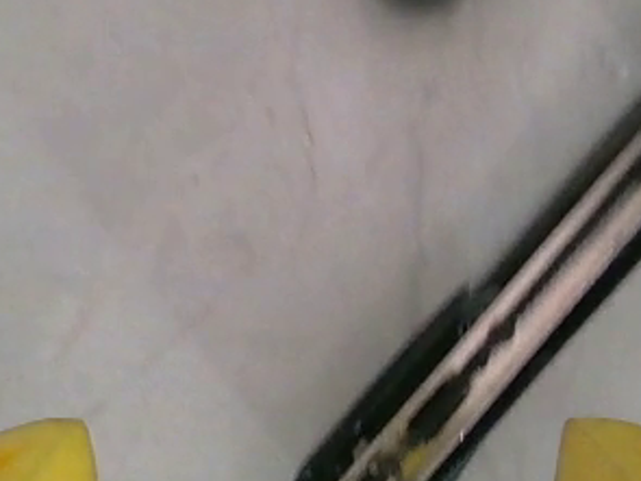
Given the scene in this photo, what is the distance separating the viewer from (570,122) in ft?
0.706

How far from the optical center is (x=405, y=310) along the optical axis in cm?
21.5

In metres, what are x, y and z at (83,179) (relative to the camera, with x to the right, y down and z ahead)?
(-0.062, -0.016, 0.222)

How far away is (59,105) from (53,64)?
0.038ft

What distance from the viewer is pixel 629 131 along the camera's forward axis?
0.195 meters

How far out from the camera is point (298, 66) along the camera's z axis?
22.0 centimetres

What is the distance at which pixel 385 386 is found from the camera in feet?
0.629

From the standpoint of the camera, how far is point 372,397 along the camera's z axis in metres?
0.193

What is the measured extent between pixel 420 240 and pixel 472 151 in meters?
0.026

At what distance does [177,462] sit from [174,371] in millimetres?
22

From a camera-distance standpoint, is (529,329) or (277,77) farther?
(277,77)

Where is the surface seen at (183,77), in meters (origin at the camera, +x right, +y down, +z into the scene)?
(-0.036, -0.043, 0.222)

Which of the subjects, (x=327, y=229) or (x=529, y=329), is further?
(x=327, y=229)

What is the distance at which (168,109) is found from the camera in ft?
0.727

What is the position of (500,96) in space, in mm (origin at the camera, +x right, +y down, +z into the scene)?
(46, -37, 217)

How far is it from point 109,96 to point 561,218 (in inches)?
4.67

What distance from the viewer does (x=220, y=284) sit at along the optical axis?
0.715 ft

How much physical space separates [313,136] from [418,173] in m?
0.028

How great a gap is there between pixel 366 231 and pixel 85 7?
96 millimetres

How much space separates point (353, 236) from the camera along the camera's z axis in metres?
0.217
